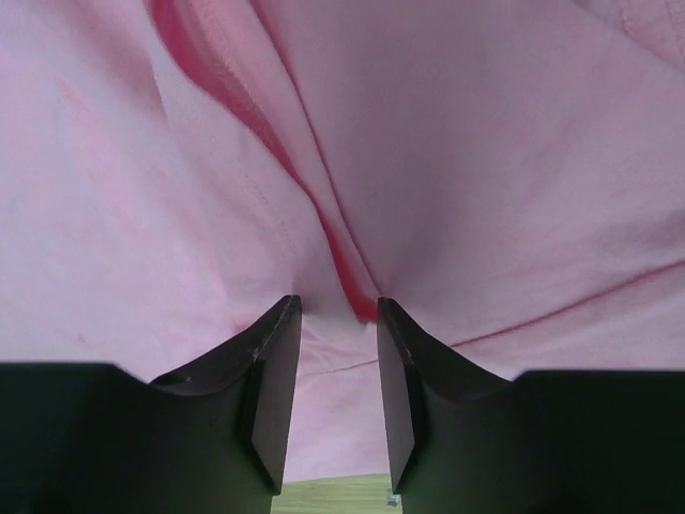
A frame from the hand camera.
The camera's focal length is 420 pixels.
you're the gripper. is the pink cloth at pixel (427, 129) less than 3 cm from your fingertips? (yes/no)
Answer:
No
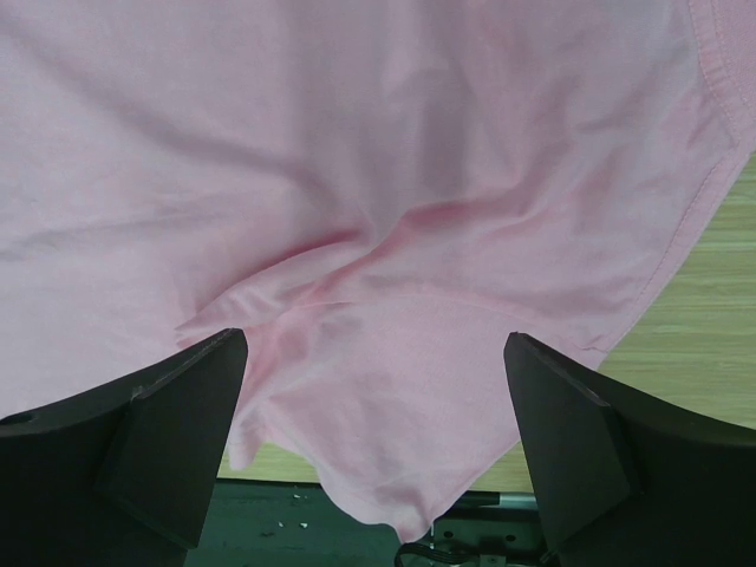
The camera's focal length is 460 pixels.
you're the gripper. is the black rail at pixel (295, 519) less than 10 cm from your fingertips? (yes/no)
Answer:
No
